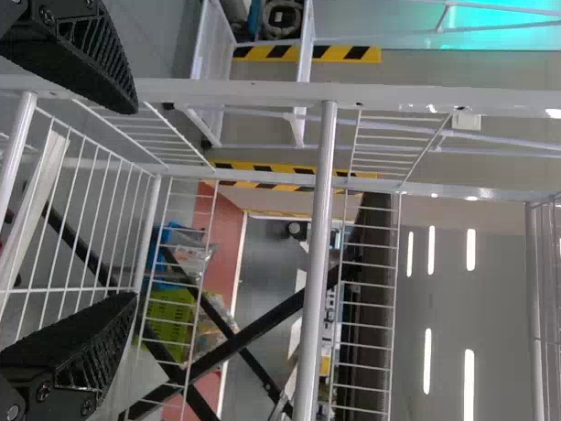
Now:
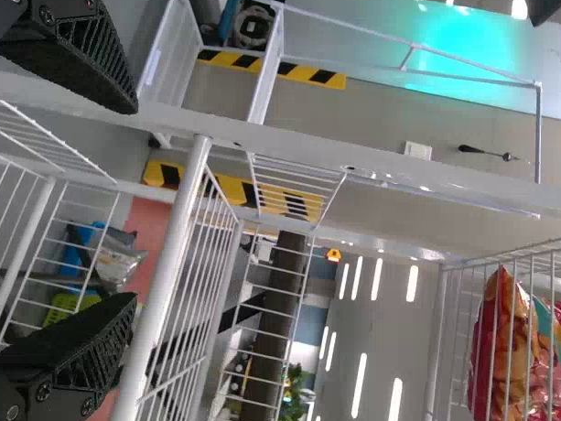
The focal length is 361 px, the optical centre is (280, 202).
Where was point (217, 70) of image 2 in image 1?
[253, 65]
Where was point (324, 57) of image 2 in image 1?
[356, 33]
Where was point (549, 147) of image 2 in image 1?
out of view
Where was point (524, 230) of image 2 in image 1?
out of view
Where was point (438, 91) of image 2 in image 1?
[480, 48]
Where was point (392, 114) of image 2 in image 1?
[432, 79]
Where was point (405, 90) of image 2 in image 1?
[444, 51]
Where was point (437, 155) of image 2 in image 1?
hidden
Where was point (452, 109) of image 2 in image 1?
[497, 63]
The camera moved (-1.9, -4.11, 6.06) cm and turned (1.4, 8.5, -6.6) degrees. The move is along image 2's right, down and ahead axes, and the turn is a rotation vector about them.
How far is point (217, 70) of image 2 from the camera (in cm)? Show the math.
Same point in image 1: (253, 65)
Lens distortion: small
Corrected for the turn = (253, 65) rotated by (-1.4, -8.5, 6.6) degrees = (215, 67)
Disparity in y = 67 - 70 = -3 px, too small to triangulate
Depth by eye ~ 169.7 cm
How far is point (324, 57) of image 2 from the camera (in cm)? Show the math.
Same point in image 1: (356, 33)
Lens distortion: small
Corrected for the turn = (356, 33) rotated by (-1.4, -8.5, 6.6) degrees = (319, 54)
Disparity in x = 319 - 324 = -5 px, too small to triangulate
Depth by eye ~ 170.0 cm
